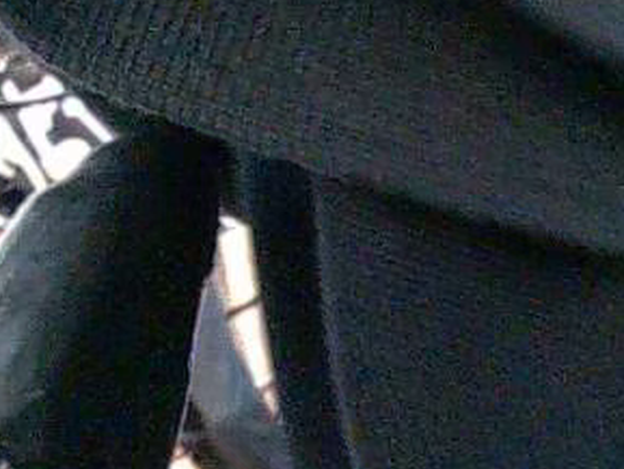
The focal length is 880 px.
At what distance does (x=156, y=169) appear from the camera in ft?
0.277

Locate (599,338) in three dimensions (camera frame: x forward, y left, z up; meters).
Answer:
(0.075, -0.025, -0.009)

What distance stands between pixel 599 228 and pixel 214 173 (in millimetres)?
41

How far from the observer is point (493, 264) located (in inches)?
2.98

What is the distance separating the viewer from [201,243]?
8.8cm

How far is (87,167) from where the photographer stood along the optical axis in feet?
0.274

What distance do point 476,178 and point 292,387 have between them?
3.2 centimetres

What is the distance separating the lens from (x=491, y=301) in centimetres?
7.5

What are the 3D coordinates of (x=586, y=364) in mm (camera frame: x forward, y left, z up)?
(75, -24, -11)

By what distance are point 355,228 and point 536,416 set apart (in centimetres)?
2.3

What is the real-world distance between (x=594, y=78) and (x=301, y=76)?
2.4 cm

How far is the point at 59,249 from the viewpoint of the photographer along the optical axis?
0.072 metres

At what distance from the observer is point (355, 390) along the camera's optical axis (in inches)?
3.00

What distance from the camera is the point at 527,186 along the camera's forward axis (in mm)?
69

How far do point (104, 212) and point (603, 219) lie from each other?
0.042 metres

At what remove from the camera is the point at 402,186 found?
0.066 m

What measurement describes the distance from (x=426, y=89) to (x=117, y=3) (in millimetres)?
24

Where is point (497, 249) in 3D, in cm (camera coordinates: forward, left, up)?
(7.6, -1.6, -0.1)
